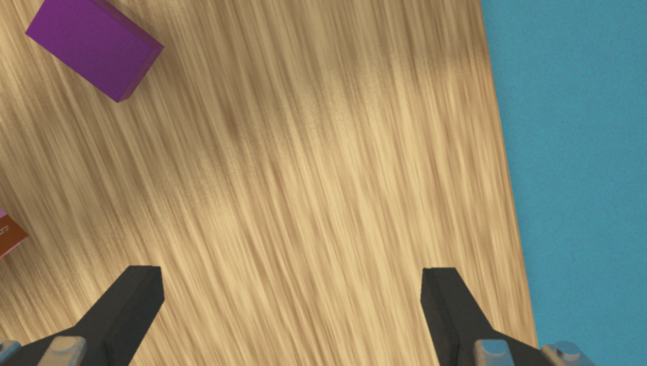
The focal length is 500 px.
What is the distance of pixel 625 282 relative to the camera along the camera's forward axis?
107.8cm

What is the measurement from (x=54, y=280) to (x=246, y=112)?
0.194 m

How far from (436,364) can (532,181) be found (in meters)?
0.724

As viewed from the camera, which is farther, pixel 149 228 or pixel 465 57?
pixel 149 228

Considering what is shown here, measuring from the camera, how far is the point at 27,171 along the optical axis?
34.3cm

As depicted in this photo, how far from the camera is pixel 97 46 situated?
29.5cm

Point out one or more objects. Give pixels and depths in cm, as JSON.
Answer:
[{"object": "block", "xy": [96, 43], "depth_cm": 29.5}]

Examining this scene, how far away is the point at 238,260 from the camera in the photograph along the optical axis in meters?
0.361

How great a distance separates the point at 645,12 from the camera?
90.6cm

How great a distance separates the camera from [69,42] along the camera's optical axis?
0.295 m

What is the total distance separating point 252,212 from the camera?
1.145ft

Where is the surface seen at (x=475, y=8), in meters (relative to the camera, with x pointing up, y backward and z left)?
(0.106, -0.304, -0.092)

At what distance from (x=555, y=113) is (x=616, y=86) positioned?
12.0 centimetres

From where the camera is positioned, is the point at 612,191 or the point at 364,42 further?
the point at 612,191

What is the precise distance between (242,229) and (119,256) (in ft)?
0.305

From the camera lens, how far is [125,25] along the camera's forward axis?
0.959 ft

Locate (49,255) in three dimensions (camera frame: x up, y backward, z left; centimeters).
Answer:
(-5.3, -36.3, 19.8)

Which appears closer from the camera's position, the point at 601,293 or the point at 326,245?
the point at 326,245
